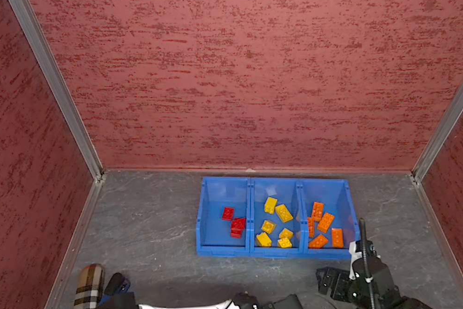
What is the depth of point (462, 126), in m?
1.035
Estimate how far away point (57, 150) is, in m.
1.024
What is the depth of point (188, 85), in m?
0.997
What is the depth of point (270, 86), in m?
0.993
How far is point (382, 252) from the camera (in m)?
1.036
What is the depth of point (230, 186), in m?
1.171
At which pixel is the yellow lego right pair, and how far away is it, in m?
(267, 226), 1.069 m
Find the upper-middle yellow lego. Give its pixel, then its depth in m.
(270, 203), 1.121 m
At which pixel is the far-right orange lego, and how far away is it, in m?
(317, 210), 1.106 m
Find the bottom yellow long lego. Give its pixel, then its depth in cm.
(283, 213), 109.9 cm
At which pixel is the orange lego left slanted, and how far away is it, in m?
(320, 241), 1.041 m
